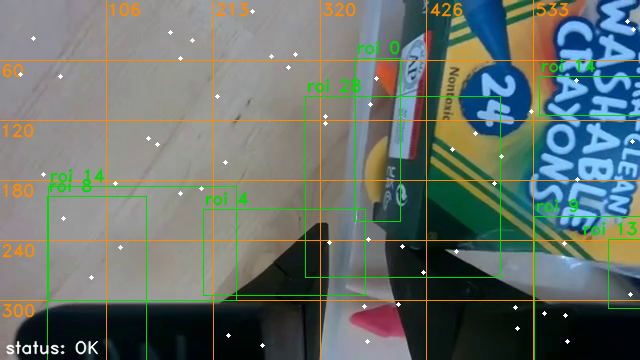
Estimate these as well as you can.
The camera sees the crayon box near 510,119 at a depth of 73 mm.
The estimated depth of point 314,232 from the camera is 95 mm.
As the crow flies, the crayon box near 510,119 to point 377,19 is 67 mm.
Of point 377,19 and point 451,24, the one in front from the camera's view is point 451,24.
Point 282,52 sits 116 mm from the camera.
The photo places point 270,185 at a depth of 123 mm.
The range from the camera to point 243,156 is 121 mm.
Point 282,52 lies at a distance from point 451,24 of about 63 mm.
